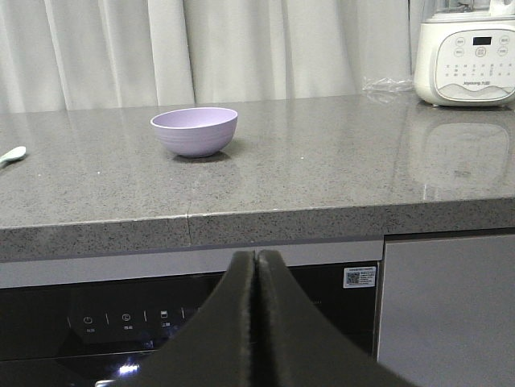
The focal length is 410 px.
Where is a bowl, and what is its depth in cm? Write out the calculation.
Pixel: (195, 131)
Edge pixels: (155, 132), (234, 132)
Size in the image = 234 - 155 = 79 px
True size ~ 11.4 cm
Depth = focal length * true size / size in the image = 410 * 11.4 / 79 = 59.2 cm
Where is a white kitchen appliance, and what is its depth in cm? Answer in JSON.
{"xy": [468, 52], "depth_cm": 75.7}
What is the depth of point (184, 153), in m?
0.596
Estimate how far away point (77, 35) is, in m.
0.973
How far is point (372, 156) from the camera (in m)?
0.587
